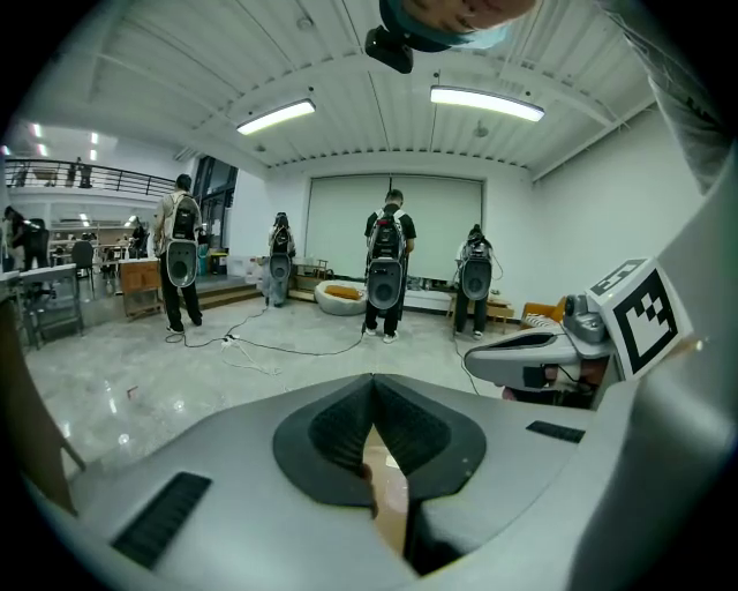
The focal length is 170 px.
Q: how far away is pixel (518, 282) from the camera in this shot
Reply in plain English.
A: The image puts pixel (518, 282) at a depth of 262 cm.
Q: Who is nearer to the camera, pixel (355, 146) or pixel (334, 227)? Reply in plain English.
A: Looking at pixel (355, 146) and pixel (334, 227), what sits nearer the lens is pixel (355, 146).
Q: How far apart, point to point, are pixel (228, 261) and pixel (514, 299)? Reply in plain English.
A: The actual distance between pixel (228, 261) and pixel (514, 299) is close to 675 cm.
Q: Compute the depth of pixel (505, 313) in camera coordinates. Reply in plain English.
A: Pixel (505, 313) has a depth from the camera of 236 cm.
